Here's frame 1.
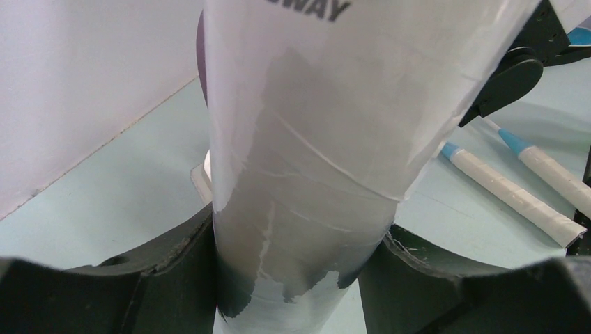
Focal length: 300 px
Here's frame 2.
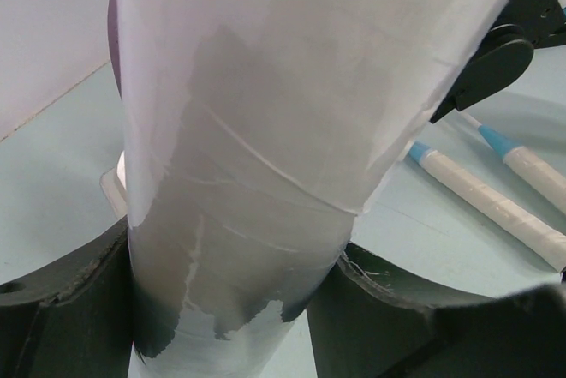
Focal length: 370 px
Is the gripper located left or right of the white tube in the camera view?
Left
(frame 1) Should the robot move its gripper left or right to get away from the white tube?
Left
